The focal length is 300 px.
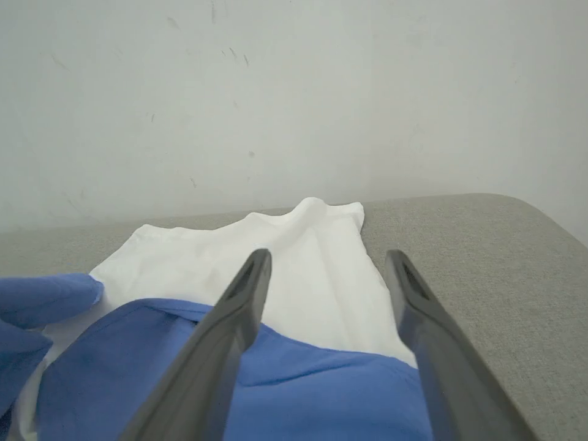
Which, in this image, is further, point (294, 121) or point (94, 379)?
point (294, 121)

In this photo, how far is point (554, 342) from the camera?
0.218 m

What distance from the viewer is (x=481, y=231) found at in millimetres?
354

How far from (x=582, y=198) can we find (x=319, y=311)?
2.235 feet

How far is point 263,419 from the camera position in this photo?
18.8 centimetres

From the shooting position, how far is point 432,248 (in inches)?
12.99

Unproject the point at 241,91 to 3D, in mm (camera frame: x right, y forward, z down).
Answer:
(-84, 497, -207)

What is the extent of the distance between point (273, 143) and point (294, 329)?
0.374 meters

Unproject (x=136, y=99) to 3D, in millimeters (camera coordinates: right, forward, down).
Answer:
(-255, 518, -197)

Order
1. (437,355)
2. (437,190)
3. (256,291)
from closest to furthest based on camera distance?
(437,355), (256,291), (437,190)

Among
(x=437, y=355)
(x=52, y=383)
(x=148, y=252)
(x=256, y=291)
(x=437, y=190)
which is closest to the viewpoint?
(x=437, y=355)

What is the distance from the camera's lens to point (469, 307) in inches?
10.03

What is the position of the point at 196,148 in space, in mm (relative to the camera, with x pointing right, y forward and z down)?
(-173, 565, -129)

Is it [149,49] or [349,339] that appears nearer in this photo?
[349,339]

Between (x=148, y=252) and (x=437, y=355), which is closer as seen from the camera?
(x=437, y=355)

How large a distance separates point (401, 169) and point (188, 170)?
403mm

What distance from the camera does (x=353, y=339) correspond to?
236 millimetres

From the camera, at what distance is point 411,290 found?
87 millimetres

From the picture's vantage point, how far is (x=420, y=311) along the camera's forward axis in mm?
80

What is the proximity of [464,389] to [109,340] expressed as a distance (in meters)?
0.269

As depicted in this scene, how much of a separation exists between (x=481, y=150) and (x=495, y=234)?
0.848 feet

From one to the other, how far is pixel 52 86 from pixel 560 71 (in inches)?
32.50

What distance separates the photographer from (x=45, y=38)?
0.468 m
